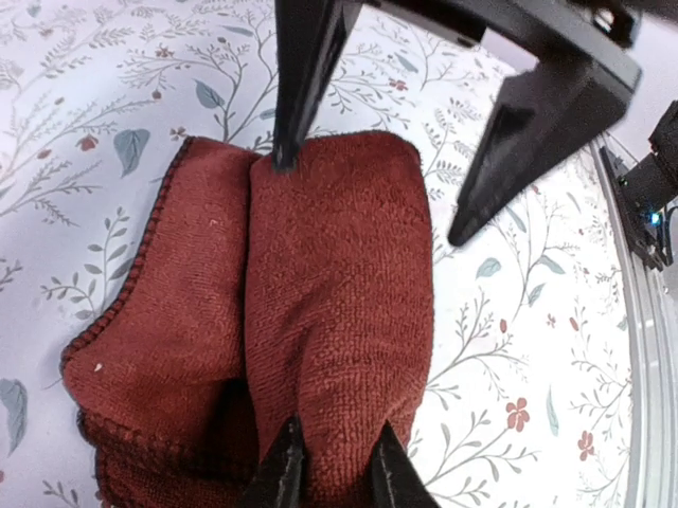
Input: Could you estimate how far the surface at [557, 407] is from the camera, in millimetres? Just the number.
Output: 160
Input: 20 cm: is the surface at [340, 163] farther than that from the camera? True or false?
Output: false
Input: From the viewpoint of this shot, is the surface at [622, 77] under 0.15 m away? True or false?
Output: true
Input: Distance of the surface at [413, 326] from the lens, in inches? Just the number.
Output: 4
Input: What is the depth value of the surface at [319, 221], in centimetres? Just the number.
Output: 11
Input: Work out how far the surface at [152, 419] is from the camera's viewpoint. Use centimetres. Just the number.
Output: 8
